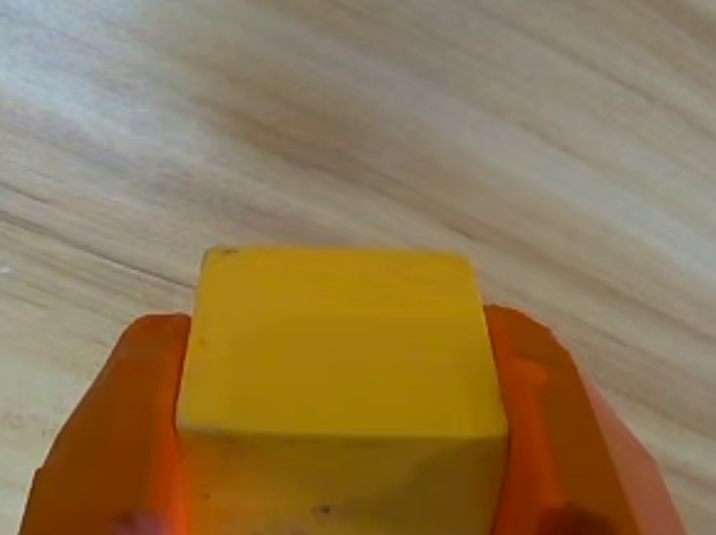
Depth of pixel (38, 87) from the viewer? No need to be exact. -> About 20 centimetres
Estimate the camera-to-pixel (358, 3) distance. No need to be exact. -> About 20 centimetres
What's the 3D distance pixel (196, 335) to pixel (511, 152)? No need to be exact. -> About 11 centimetres
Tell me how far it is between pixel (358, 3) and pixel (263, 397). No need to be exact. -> About 10 centimetres
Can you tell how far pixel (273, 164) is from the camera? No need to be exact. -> About 21 centimetres
